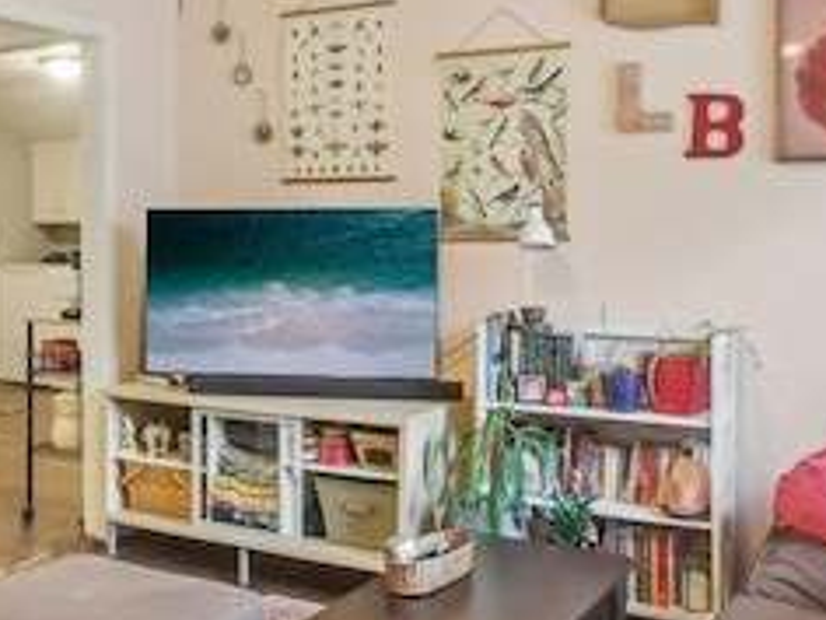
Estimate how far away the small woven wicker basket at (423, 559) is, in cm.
238.9
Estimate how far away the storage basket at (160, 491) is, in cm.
400.8
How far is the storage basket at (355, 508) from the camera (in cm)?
361.1
